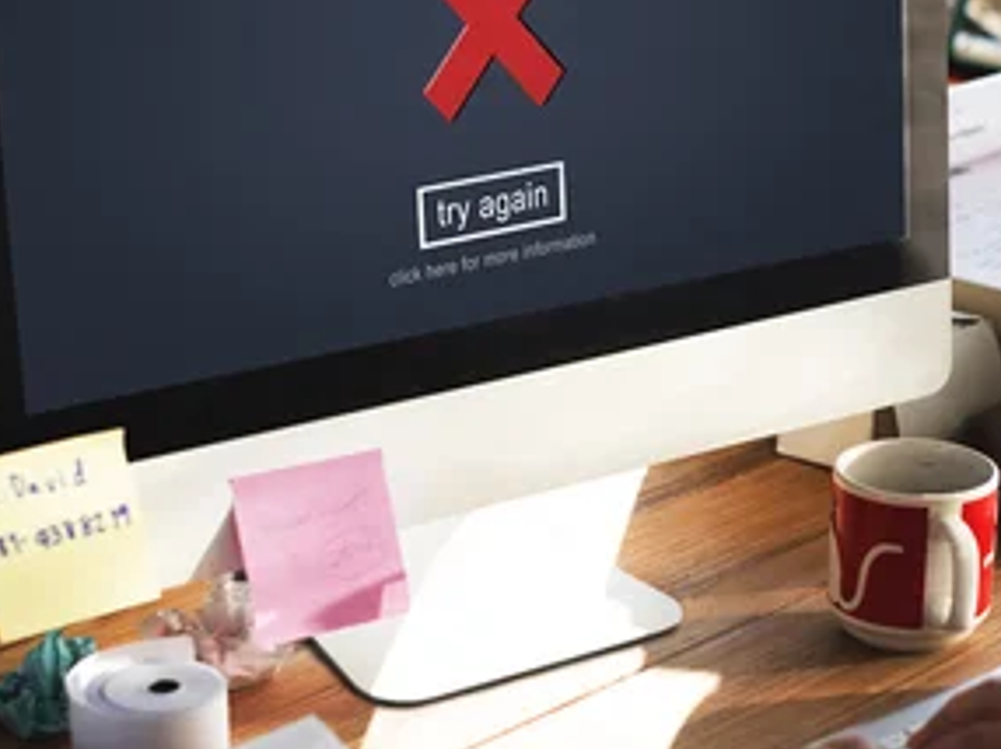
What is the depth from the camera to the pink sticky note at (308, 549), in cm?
124.5
